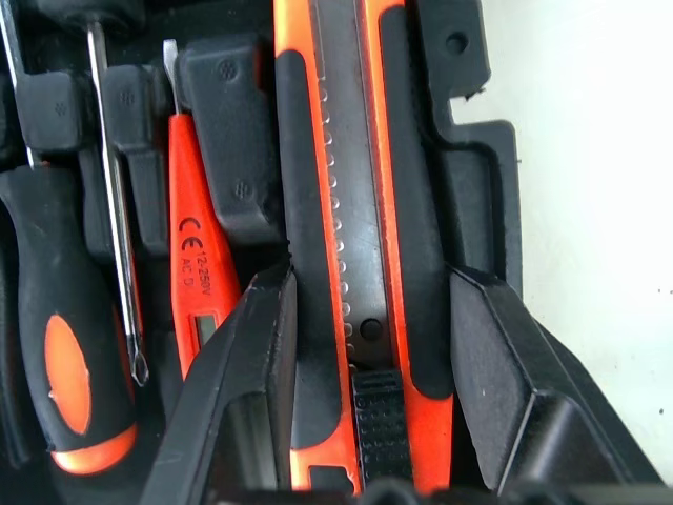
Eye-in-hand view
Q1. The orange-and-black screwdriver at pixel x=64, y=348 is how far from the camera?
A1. The depth is 10.1cm.

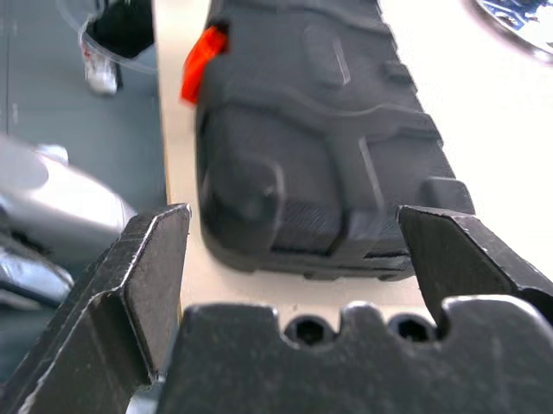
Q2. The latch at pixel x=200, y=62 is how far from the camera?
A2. The depth is 21.1cm.

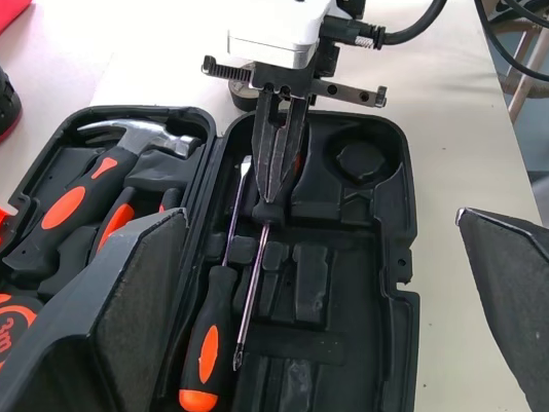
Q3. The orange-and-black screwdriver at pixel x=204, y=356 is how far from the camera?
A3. The depth is 22.4cm.

